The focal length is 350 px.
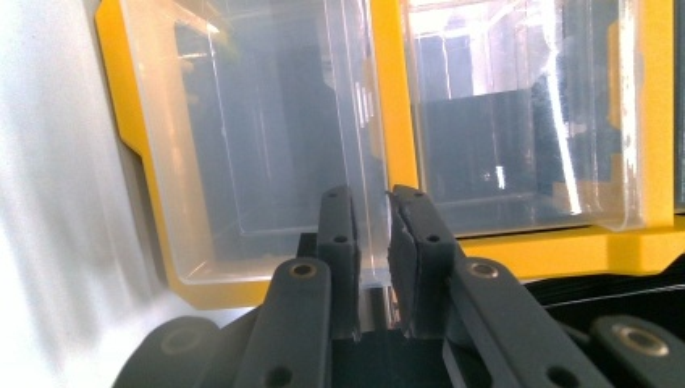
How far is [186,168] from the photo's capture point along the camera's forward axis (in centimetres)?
13.9

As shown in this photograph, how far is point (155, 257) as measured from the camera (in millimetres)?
158

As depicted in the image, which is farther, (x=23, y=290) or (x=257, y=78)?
(x=257, y=78)

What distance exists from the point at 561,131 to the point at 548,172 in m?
0.015

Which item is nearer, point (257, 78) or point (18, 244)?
point (18, 244)

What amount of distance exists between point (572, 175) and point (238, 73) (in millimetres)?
128

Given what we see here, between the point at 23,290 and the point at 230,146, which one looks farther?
the point at 230,146

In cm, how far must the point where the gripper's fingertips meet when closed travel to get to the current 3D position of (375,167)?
1.6

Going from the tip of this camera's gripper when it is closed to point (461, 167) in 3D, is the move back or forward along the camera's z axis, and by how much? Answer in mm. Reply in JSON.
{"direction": "forward", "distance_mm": 21}

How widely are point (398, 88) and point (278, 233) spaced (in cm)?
7.1

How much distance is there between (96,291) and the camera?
0.125 meters

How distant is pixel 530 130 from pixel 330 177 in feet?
0.246

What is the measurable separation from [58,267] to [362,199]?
10.0cm

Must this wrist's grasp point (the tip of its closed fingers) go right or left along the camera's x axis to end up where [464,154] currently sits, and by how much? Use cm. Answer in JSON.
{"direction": "right", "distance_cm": 3.8}

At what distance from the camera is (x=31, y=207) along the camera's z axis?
10.5 centimetres

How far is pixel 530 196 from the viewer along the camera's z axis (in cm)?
13.0

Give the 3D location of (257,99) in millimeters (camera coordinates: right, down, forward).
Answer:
(-31, -35, 131)

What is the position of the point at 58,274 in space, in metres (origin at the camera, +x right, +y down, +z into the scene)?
(-0.090, 0.026, 0.111)

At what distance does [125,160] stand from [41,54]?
0.148ft

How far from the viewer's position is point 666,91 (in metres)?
0.127

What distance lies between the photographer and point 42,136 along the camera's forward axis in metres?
0.111

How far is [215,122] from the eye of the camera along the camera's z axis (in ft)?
0.447

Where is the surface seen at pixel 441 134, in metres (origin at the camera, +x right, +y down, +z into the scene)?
(0.038, -0.022, 0.133)

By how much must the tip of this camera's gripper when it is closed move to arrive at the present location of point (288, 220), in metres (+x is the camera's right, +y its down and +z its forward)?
(-0.030, 0.004, 0.026)

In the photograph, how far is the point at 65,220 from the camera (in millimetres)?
116
